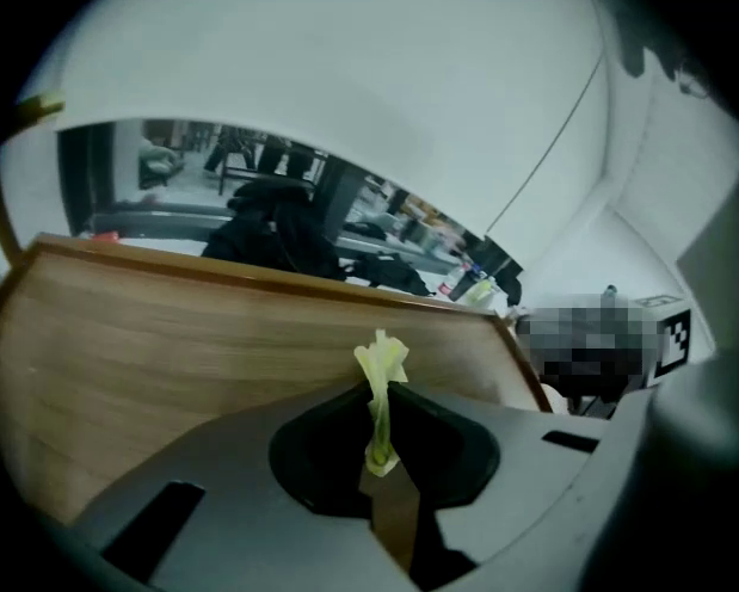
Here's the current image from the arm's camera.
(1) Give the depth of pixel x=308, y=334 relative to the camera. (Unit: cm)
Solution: 12.5 cm
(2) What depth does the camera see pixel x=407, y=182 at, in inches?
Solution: 19.7 in
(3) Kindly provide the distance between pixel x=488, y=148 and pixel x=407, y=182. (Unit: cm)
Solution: 38.5 cm
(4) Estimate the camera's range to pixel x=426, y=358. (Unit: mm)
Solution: 165 mm
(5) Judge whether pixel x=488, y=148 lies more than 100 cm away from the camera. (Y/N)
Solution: N
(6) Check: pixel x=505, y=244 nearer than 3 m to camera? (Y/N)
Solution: Y
